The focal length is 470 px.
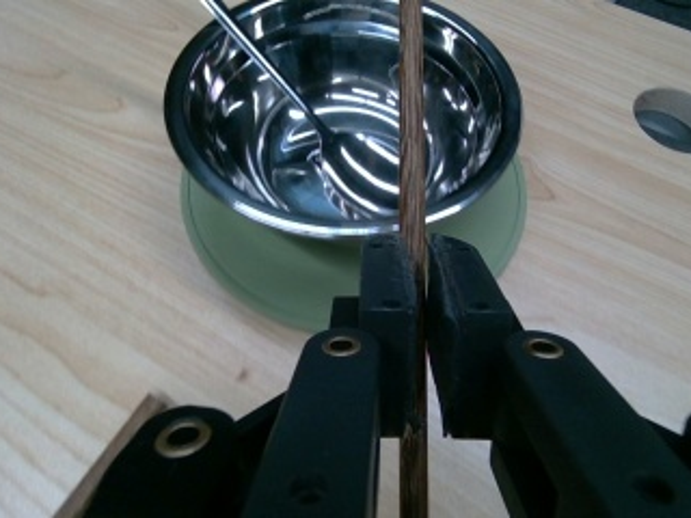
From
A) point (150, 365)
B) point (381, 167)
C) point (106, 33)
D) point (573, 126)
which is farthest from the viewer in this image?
point (106, 33)

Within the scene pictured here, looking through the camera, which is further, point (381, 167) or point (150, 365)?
point (381, 167)

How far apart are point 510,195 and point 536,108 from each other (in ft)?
0.22

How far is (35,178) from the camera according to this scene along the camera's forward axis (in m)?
0.23

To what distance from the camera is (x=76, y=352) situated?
0.19 meters

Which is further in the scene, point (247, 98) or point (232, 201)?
point (247, 98)

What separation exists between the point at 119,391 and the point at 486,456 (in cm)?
13.7

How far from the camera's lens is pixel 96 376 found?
182 mm

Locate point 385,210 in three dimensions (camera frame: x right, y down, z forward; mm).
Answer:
(17, -21, 198)

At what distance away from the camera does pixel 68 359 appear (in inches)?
7.31

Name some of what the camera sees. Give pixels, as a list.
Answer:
- thin wooden stick (411, 130)

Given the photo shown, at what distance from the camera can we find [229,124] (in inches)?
7.88

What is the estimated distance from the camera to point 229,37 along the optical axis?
202mm

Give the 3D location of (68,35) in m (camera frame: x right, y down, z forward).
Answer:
(-0.157, -0.127, 0.276)

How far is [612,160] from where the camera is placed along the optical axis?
0.23 meters

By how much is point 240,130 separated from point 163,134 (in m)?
0.06

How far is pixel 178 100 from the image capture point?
0.18m

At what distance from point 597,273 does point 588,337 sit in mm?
32
